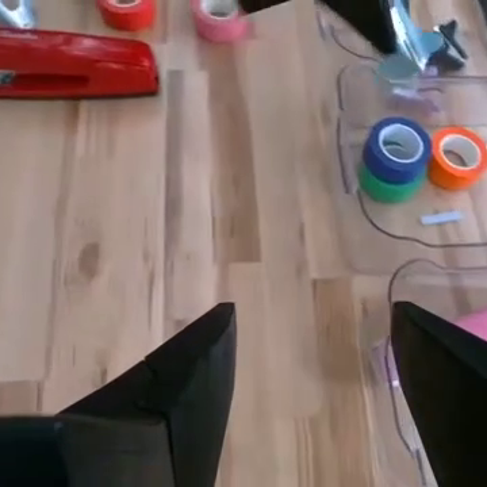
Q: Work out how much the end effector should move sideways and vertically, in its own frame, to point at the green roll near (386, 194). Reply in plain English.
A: The sideways and vertical offset from the gripper's axis to the green roll near (386, 194) is 0.097 m to the right and 0.051 m down.
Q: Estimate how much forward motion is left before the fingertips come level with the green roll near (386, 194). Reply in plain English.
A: The approach depth from the fingertips to the green roll near (386, 194) is about 0.329 m.
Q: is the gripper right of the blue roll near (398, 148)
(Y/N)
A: N
